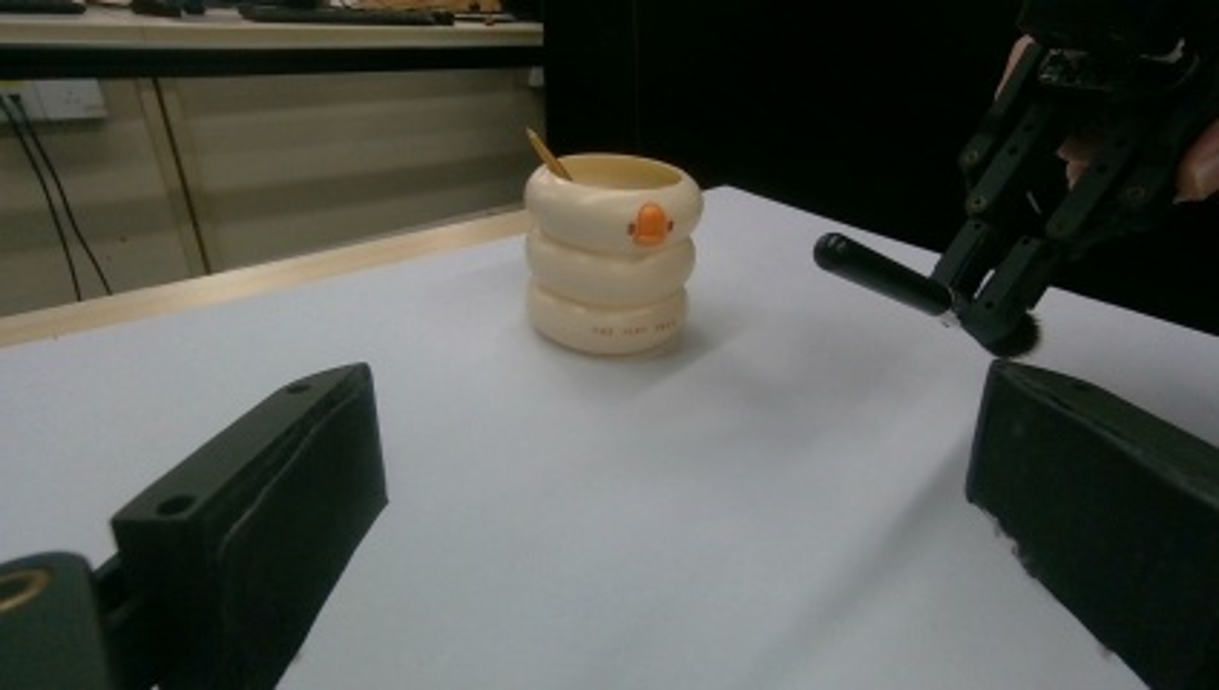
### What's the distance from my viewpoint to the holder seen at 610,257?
Estimated at 33.9 cm.

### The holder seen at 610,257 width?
The holder seen at 610,257: about 9.9 cm.

